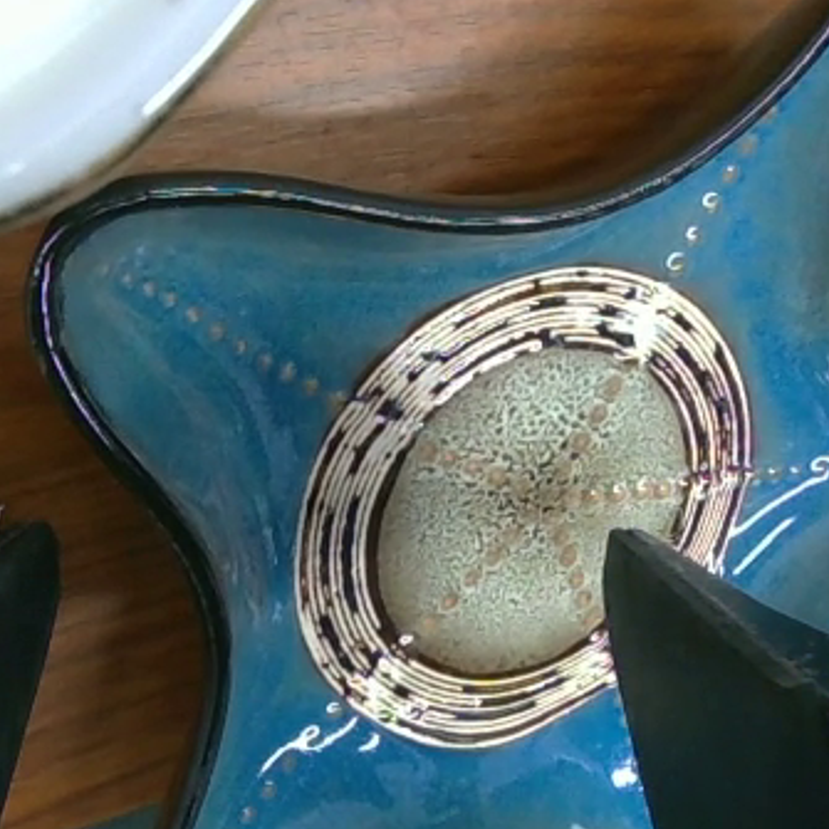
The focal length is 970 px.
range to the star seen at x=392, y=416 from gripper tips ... 0.033 m
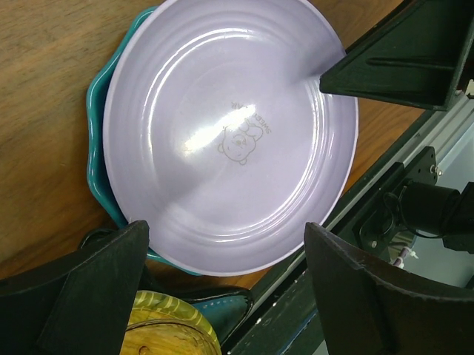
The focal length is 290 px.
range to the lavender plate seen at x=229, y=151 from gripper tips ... 0.080 m
